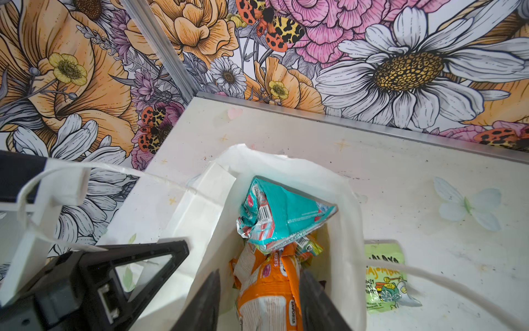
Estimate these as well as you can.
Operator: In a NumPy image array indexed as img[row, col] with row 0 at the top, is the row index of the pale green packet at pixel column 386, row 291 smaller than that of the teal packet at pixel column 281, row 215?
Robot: no
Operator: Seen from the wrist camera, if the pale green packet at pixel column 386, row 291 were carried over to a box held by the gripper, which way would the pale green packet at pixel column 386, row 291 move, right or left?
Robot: left
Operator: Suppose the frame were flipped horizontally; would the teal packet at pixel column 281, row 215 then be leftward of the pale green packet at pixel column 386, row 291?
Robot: no
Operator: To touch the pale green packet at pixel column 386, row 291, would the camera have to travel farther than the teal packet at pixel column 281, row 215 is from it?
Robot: yes
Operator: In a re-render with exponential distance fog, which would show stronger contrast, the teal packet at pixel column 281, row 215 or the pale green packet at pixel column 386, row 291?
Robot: the teal packet
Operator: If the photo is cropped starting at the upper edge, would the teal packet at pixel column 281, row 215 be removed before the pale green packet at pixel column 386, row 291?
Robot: yes
